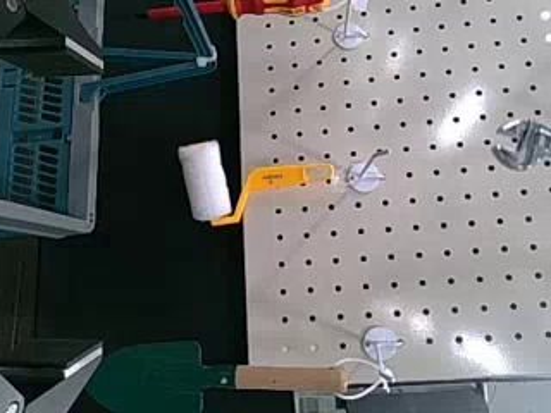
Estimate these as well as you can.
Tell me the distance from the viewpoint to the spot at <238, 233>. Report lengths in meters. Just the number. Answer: 0.423
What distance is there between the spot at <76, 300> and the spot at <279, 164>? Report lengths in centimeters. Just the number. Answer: 27.9
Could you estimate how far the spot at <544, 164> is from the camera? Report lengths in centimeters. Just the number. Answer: 38.9
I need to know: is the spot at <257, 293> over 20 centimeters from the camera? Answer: Yep
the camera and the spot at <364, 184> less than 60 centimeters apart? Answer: Yep
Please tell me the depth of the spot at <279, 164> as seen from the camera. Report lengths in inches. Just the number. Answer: 16.6
